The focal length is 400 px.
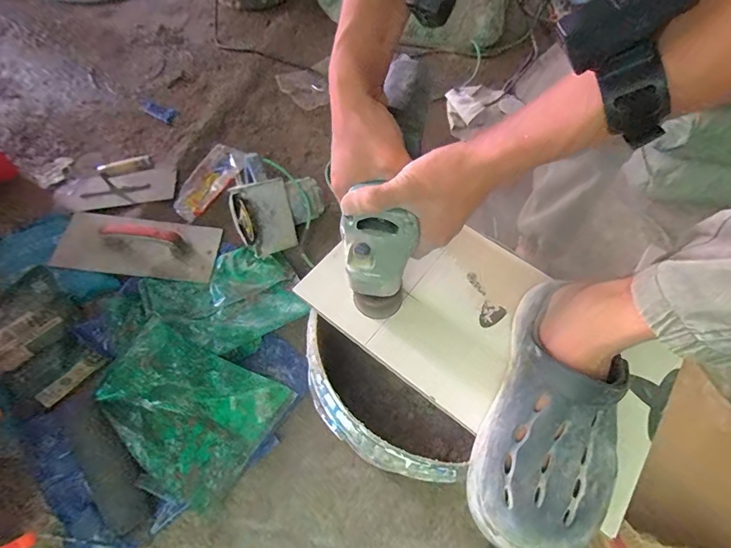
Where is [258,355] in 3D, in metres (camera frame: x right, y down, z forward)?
(-0.209, 0.160, 0.786)

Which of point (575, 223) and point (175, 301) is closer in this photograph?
point (575, 223)

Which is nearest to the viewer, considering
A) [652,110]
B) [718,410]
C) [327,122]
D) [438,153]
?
[652,110]

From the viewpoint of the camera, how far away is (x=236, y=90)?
3.813 ft

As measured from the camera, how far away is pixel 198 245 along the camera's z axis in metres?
0.910

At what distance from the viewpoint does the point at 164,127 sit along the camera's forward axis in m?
1.097

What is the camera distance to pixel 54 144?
41.65 inches

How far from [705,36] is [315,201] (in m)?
0.752

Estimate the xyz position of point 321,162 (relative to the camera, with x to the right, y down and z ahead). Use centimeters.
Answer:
(-11.7, -29.6, 106.2)

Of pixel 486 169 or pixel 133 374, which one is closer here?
pixel 486 169

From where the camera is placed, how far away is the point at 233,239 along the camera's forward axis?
3.103ft

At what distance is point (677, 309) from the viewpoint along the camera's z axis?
0.269 m

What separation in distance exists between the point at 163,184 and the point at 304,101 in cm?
46.1

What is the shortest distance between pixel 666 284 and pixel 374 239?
8.64 inches

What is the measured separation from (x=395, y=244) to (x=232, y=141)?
880 millimetres

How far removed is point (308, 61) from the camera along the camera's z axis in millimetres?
1327

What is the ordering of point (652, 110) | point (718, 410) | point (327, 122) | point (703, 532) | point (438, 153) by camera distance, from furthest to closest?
point (327, 122), point (718, 410), point (703, 532), point (438, 153), point (652, 110)

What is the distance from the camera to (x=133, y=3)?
140.3cm

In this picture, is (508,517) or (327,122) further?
(327,122)

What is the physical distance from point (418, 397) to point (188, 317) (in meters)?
0.514

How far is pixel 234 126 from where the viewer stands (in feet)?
3.610

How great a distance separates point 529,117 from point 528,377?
221 millimetres

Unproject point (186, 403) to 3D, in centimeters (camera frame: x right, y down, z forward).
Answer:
(-32.5, 23.5, 72.6)
